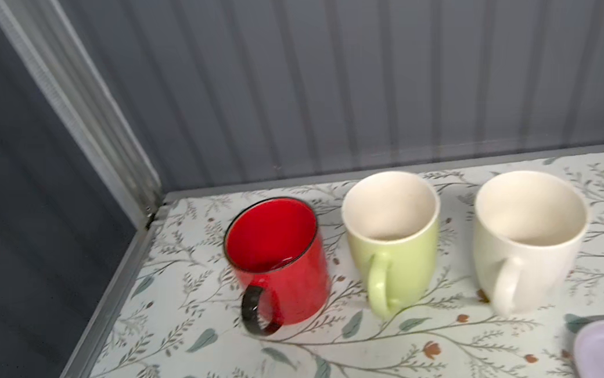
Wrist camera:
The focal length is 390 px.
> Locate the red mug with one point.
x=286, y=271
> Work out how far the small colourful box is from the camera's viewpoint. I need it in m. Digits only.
not in the image
